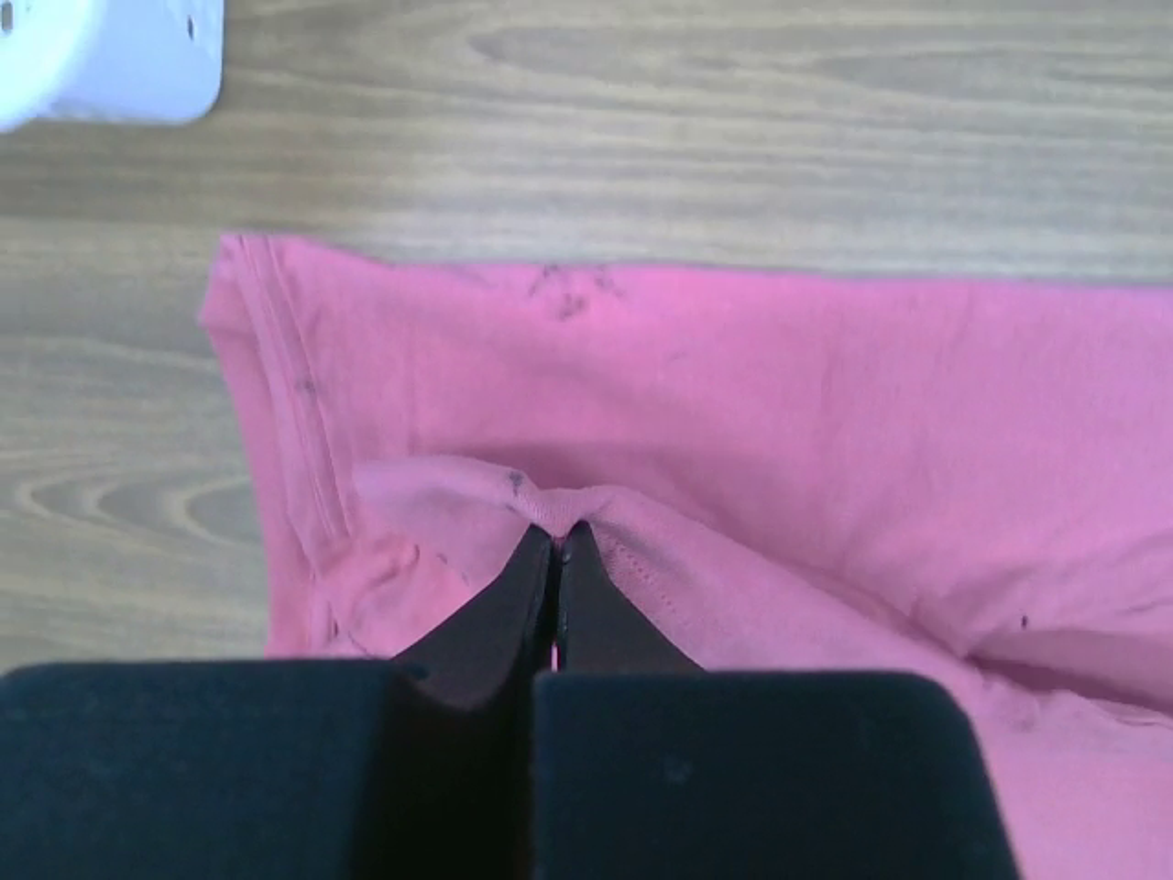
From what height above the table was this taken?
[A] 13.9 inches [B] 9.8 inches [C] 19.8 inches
[B]
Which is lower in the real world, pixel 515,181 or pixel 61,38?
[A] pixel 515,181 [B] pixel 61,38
[A]
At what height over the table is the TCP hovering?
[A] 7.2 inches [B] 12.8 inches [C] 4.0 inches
[C]
